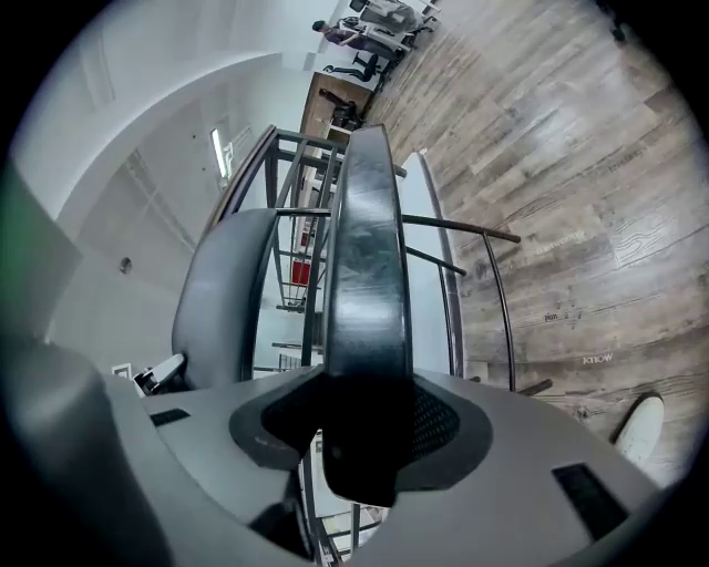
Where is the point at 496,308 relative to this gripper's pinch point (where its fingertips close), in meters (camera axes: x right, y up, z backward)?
(0.503, -0.038, -0.389)

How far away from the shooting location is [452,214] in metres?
0.744

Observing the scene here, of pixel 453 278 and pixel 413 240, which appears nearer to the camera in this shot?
pixel 453 278

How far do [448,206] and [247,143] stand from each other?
17.939 ft

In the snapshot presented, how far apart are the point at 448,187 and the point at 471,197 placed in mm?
187

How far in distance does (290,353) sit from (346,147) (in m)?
5.038

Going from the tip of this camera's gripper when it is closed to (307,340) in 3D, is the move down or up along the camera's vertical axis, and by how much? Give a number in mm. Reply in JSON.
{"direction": "down", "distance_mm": 114}

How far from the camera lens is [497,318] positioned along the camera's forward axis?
1.593 feet

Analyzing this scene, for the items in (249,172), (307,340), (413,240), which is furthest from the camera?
(413,240)

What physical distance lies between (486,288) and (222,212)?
1020 millimetres

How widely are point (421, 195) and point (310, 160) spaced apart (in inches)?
28.76

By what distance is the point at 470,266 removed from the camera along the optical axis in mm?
629

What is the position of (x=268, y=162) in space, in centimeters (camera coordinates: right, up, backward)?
(-58.5, 79.0, -87.5)

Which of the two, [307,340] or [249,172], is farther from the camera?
[249,172]

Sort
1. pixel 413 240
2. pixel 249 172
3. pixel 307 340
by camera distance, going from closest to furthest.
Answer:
pixel 307 340 < pixel 249 172 < pixel 413 240

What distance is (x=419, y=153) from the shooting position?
3.177 feet

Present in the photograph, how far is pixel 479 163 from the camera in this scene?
1.923ft

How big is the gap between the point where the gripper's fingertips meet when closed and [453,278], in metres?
0.718

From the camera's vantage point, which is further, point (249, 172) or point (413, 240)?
point (413, 240)

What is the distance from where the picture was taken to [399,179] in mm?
1058

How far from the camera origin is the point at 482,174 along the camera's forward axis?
57.6cm

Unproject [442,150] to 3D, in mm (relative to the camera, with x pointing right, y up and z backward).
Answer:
(523, 828, -811)

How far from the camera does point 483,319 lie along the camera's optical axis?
537mm

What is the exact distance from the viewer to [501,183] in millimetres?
493

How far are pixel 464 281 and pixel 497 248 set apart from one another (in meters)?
0.193

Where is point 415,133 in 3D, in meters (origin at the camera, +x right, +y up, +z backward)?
(0.485, 1.262, -1.088)

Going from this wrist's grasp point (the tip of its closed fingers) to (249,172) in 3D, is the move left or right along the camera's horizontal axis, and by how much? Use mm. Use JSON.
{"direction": "left", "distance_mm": 464}
